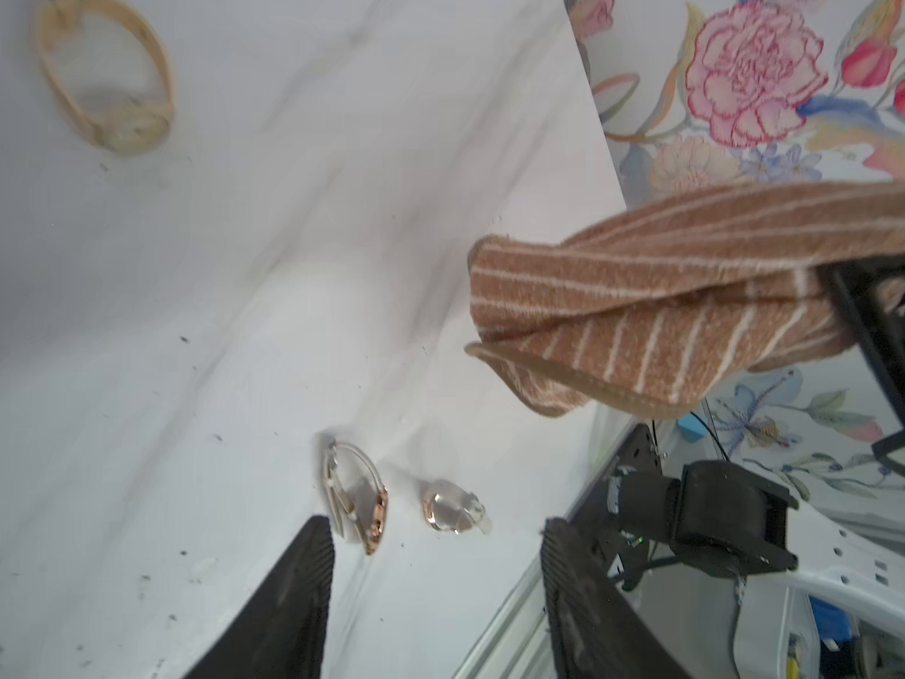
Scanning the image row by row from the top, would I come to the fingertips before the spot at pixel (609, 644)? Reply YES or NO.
YES
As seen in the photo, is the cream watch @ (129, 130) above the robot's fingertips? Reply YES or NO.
YES
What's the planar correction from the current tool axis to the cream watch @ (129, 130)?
17 cm to the left and 8 cm up
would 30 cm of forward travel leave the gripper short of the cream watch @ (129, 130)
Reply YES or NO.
NO
